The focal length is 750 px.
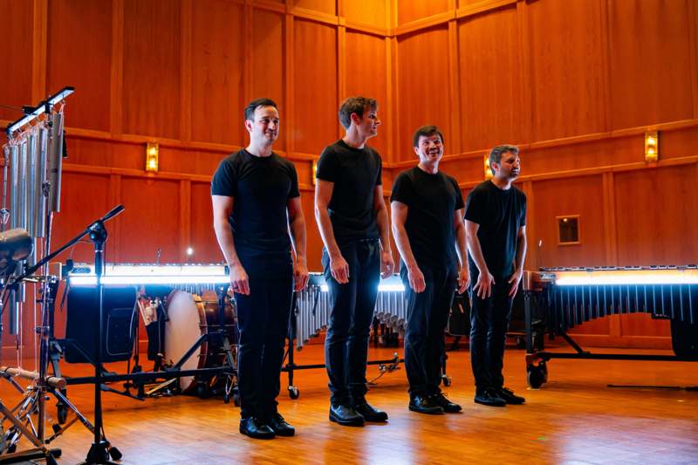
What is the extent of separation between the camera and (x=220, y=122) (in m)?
9.95

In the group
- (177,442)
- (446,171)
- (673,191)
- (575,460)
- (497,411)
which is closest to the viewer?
(575,460)

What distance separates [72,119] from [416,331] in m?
6.27

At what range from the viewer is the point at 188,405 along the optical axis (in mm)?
4996

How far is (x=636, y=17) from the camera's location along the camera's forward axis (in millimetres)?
9156

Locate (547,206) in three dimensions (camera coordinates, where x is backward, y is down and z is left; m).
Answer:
(-9.87, -0.35, -2.62)

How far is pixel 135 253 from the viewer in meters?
9.17

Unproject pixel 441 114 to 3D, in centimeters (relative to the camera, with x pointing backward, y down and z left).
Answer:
(-1095, -172, -135)

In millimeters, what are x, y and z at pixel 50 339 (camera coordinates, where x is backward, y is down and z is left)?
(-4238, 608, 1692)

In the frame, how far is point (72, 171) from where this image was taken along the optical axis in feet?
28.9

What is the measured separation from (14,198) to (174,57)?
5743mm

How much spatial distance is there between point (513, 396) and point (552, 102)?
6123 millimetres

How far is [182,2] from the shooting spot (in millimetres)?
9688

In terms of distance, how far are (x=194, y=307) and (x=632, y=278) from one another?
124 inches

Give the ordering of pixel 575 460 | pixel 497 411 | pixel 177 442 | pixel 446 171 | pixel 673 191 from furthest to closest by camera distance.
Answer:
pixel 446 171 > pixel 673 191 > pixel 497 411 > pixel 177 442 > pixel 575 460

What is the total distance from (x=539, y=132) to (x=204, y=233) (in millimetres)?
4610

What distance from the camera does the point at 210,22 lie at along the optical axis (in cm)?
994

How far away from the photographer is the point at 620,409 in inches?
175

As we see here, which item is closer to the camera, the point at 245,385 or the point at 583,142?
the point at 245,385

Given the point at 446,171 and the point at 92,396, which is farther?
the point at 446,171

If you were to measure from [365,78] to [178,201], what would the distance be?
356cm

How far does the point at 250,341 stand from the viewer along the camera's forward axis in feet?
11.5

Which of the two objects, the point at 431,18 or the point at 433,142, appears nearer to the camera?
the point at 433,142
